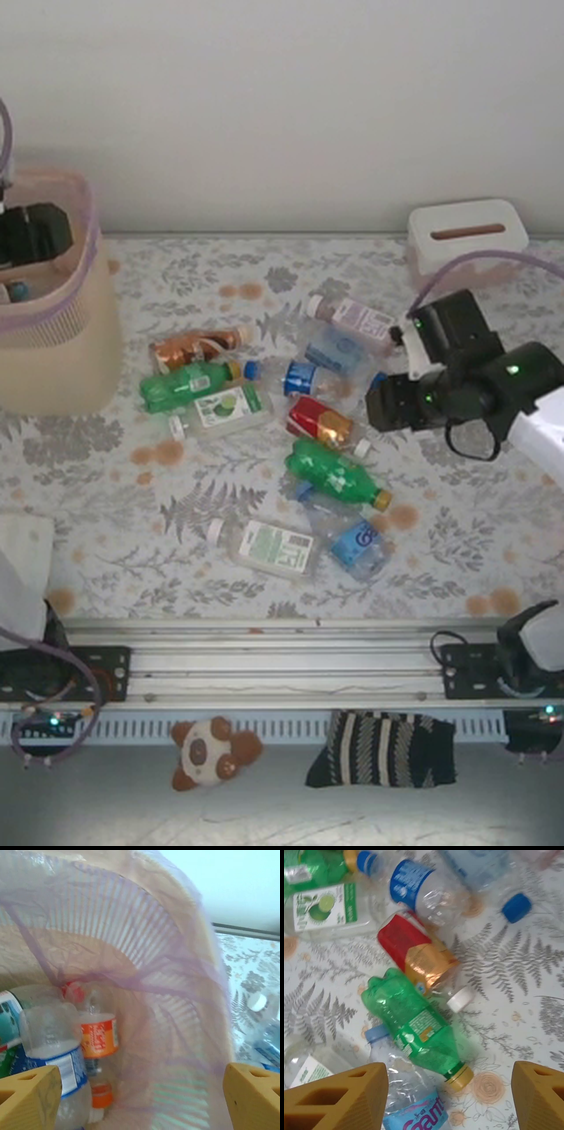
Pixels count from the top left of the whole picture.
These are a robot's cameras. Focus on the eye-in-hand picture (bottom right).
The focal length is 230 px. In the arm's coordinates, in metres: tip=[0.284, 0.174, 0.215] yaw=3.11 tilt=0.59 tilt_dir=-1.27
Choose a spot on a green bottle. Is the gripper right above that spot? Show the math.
Green bottle: pixel (413, 1025)
Going straight down, the gripper lands at: (483, 1031)
Offset right in the image ~ -0.069 m
Offset up in the image ~ 0.010 m
Image right, in the arm's axes = (cos(yaw), sin(yaw)) = (cos(3.11), sin(3.11)) = (-1.000, 0.032)
Image up, in the arm's axes = (-sin(yaw), cos(yaw)) = (-0.032, -1.000)
Move = offset right * image right + offset up * image up = -0.069 * (-1.000, 0.032) + 0.010 * (-0.032, -1.000) = (0.069, -0.012) m
New position = tip + move = (0.284, 0.174) + (0.069, -0.012) = (0.353, 0.162) m
Distance to move = sqrt(0.069**2 + (-0.012)**2) = 0.070 m
Lined up (within 0.02 m)? 0.070 >= 0.02, so no
